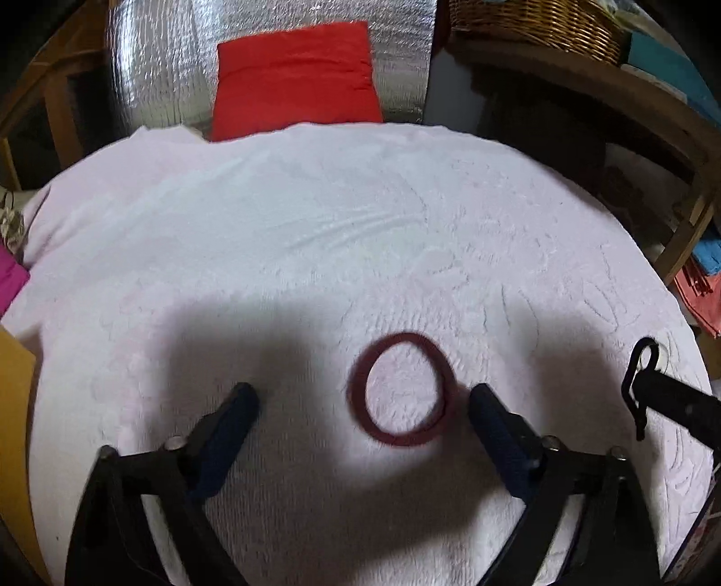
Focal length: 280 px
**What depth does the camera see the white textured cloth @ (315, 235) at? A rough figure will do. Don't use digits.**
Nineteen centimetres.

**distance from camera to the point at (569, 193)? A rough figure will do. Don't use digits.**
Thirty centimetres.

**Along the viewing direction, how far away is the red cushion @ (295, 78)? A rough figure will do. Don't use digits.**
Forty-five centimetres.

**Give me the range from the camera to the point at (574, 385). A rough figure will do. Don't use digits.**
Twelve centimetres.

**Does the gap between the lens and the point at (482, 403) exceed 4 centimetres? (Y/N)**
Y.

**What depth does the camera see the point at (210, 237) at? A rough figure will do. Don't use digits.**
Nineteen centimetres.

**Which is farther out, the point at (442, 474) or the point at (286, 313)?**
The point at (286, 313).

